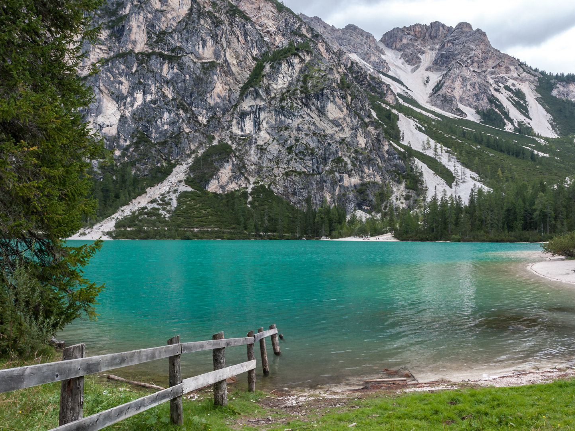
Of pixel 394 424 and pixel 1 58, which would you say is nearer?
pixel 394 424

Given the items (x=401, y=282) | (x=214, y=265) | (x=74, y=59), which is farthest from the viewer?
(x=214, y=265)

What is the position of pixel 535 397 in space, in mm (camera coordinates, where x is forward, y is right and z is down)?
(9202, 6805, 4983)

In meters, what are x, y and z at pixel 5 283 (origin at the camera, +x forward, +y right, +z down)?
(10.96, -8.87, 2.13)

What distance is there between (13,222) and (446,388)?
15394mm

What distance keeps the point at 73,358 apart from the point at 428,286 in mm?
38035

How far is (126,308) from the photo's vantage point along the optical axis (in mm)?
28740

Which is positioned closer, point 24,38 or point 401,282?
point 24,38

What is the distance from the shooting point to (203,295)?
34.1 m

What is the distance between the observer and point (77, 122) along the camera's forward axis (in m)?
13.3

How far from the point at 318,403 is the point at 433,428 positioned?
4231 mm

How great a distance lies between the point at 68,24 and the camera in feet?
44.6

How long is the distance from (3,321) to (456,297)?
106ft

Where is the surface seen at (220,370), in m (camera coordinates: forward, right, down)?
(9.57, -1.85, 4.32)

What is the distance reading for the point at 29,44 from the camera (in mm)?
12093

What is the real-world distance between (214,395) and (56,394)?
398 cm

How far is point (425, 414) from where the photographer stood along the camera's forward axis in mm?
8952

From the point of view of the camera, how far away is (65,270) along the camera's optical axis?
12413mm

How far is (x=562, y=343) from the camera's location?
17.3 meters

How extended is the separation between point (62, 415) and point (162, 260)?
68.5m

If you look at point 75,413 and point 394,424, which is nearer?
point 75,413

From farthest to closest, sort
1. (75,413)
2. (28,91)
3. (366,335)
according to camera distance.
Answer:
(366,335)
(28,91)
(75,413)

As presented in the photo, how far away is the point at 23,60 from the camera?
11645 mm
